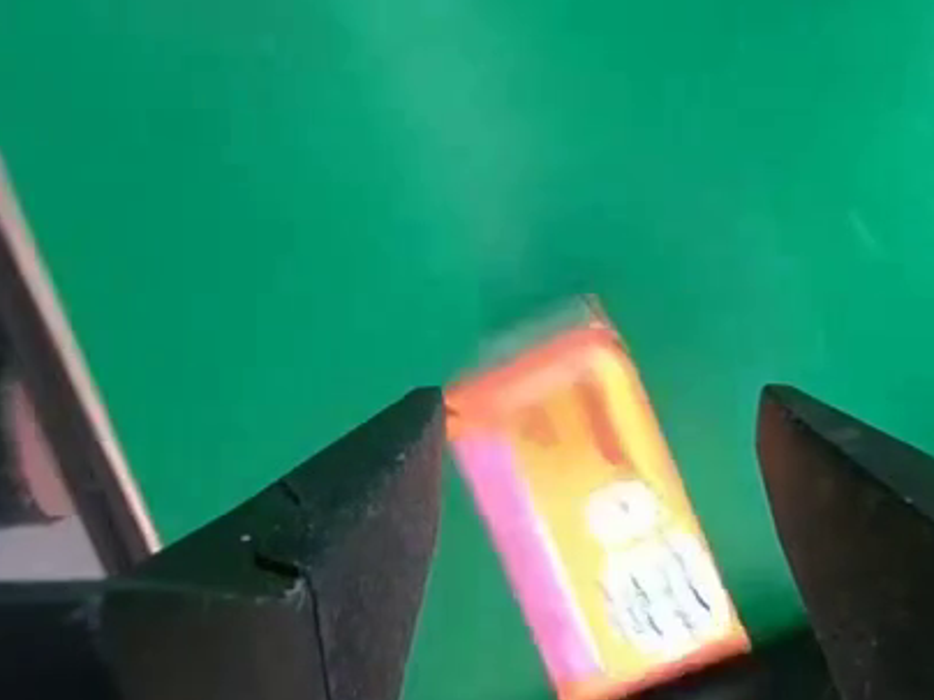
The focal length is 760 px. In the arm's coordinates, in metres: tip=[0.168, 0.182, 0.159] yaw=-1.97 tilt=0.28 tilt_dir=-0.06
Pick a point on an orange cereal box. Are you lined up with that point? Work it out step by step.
Orange cereal box: pixel (599, 511)
Spot straight below the gripper: (622, 373)
Gap right in the picture ≈ -0.004 m
Gap up in the picture ≈ -0.028 m
Picture right, in the arm's axes = (cos(yaw), sin(yaw)) = (cos(-1.97), sin(-1.97)) = (-0.389, -0.921)
Picture up, in the arm's axes = (-sin(yaw), cos(yaw)) = (0.921, -0.389)
Move = gap right × picture right + gap up × picture up = -0.004 × (-0.389, -0.921) + (-0.028) × (0.921, -0.389) = (-0.024, 0.015) m
Goal = tip + move = (0.168, 0.182) + (-0.024, 0.015) = (0.144, 0.197) m
Length of the move = √((-0.024)² + 0.015²) = 0.028 m
Lined up (within 0.02 m)? 0.028 ≥ 0.02, so no
